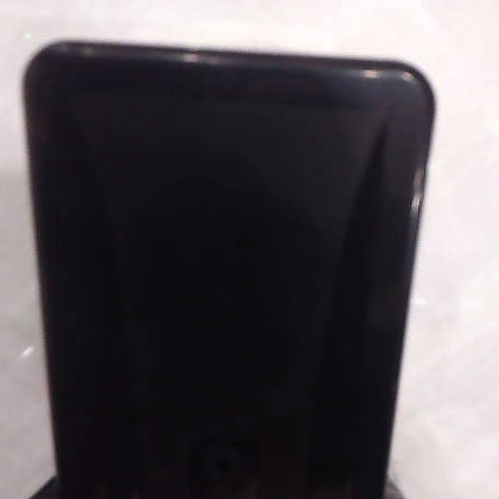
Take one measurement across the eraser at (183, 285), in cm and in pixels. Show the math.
True size ≈ 4.8 cm
Endpoints: (40, 285), (411, 285)
Size in pixels = 411 - 40 = 371 px
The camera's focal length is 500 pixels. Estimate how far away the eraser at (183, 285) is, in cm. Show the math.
Distance = focal length * true size / size in pixels = 500 * 4.8 / 371 = 6.5 cm
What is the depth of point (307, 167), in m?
0.06
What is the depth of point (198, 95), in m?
0.06
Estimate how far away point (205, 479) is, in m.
0.07
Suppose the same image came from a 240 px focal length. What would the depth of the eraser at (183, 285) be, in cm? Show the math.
Distance = focal length * true size / size in pixels = 240 * 4.8 / 371 = 3.1 cm
